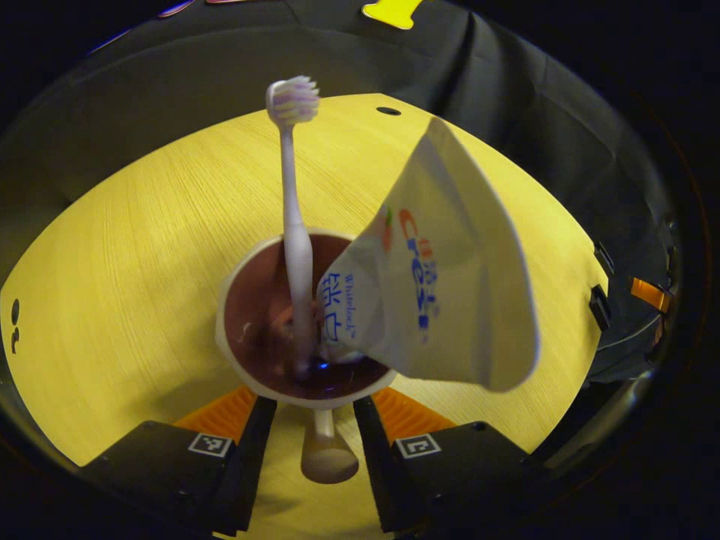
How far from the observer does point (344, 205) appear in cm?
23.5

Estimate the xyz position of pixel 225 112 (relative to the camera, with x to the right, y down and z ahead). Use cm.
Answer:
(-20.0, -29.8, 26.2)

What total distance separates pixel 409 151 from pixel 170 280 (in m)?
0.360

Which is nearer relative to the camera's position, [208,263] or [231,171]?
[208,263]

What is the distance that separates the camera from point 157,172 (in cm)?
21.4

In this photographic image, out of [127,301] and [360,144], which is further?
[360,144]

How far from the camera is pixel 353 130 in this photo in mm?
321

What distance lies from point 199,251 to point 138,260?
7.4 centimetres

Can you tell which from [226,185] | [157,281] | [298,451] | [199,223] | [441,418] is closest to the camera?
[441,418]

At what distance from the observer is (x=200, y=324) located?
15.2cm

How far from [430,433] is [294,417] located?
0.110m

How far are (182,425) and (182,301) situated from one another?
0.132 meters

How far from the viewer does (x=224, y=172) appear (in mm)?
232

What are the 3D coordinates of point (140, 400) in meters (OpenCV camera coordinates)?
(-0.172, 0.124, 0.103)

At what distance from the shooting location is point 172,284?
0.159 metres

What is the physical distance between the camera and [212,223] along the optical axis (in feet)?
0.641

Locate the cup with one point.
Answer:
[258, 314]

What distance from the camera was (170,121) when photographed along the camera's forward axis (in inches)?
7.96
